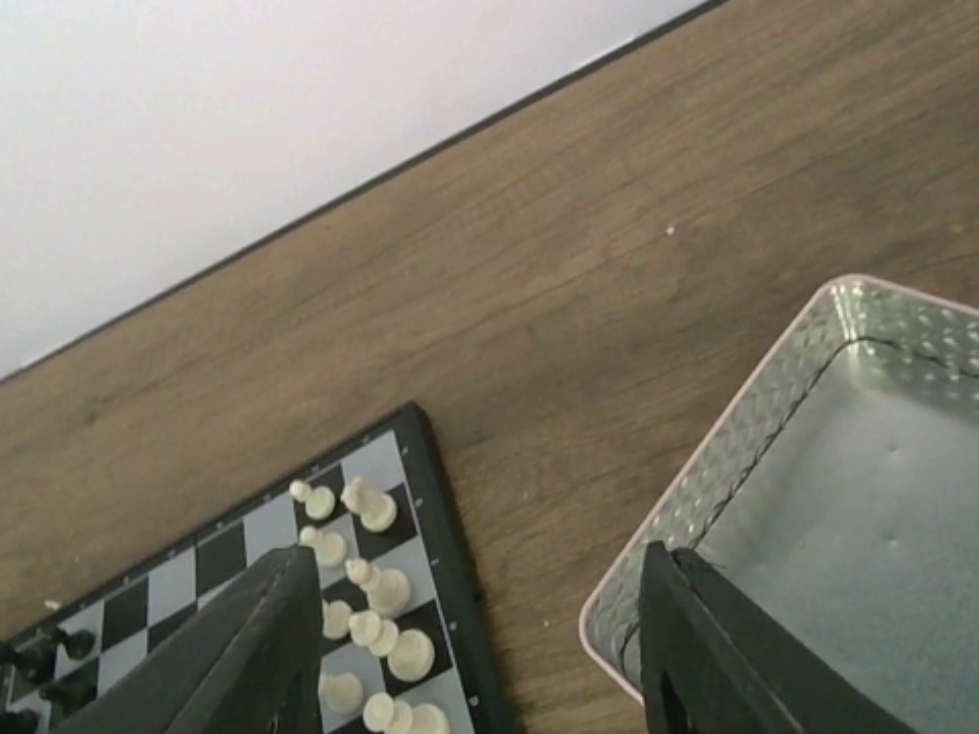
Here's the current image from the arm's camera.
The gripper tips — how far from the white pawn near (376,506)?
28.5 cm
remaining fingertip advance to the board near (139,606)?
24.1 cm
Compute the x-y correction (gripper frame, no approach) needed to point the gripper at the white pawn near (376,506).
left: 4.6 cm / down: 16.8 cm
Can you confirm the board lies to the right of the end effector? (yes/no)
no
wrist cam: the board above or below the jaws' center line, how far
down: 24.9 cm
